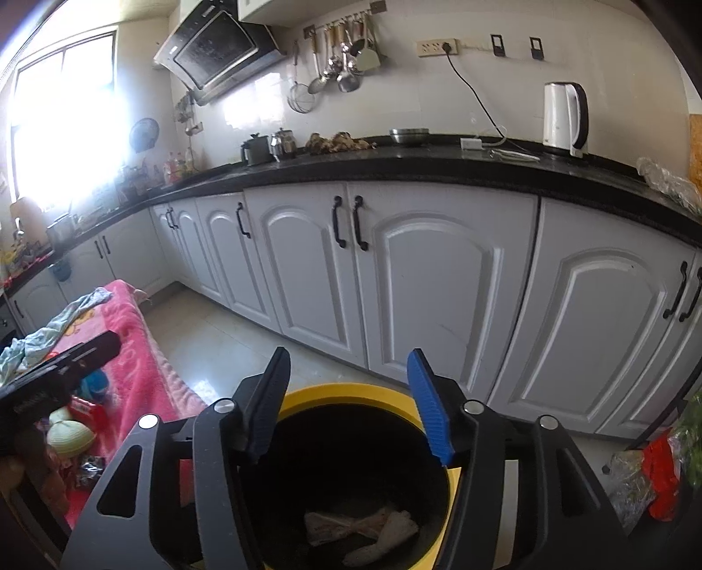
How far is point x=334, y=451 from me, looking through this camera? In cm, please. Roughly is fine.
36 cm from the camera.
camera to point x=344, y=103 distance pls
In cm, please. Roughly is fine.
It's about 98 cm away.
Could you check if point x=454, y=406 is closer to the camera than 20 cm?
Yes
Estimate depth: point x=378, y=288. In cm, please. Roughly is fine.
It's 66 cm away.
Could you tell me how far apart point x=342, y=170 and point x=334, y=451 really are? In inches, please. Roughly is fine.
About 21 in apart.
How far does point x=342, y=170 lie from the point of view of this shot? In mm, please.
It's roughly 524 mm from the lens.
